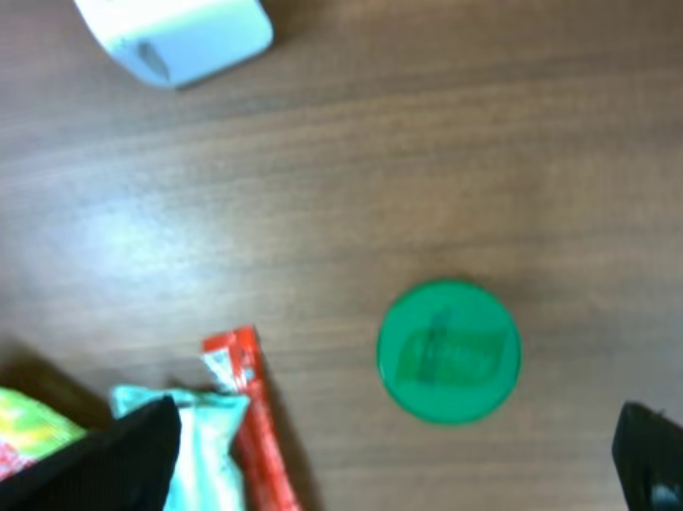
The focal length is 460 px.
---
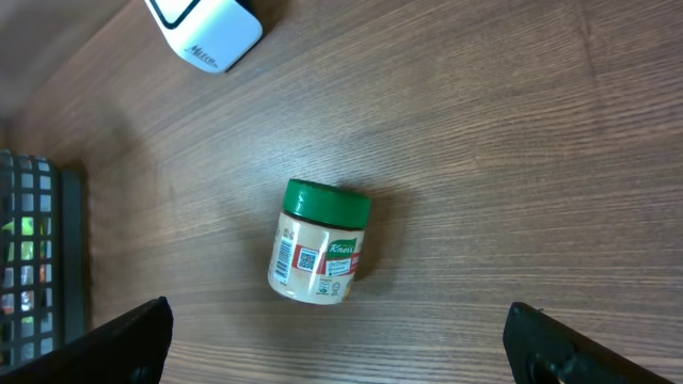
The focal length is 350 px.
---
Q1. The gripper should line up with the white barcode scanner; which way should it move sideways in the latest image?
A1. left

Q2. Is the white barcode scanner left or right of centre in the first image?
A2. left

